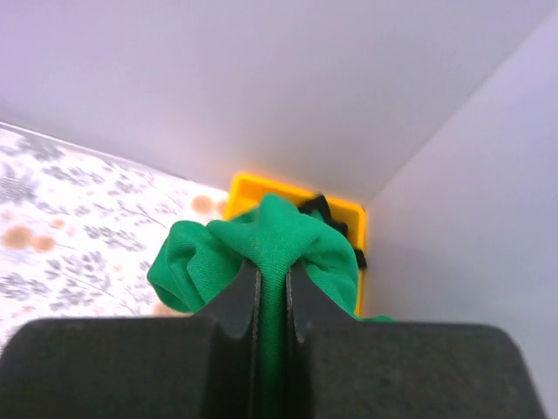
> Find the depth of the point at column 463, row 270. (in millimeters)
347 mm or so.
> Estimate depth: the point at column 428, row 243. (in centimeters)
The point at column 428, row 243 sits about 42 cm away.
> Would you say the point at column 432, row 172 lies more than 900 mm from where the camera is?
No
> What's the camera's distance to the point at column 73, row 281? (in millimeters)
It's 522 mm away.
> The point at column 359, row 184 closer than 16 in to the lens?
No
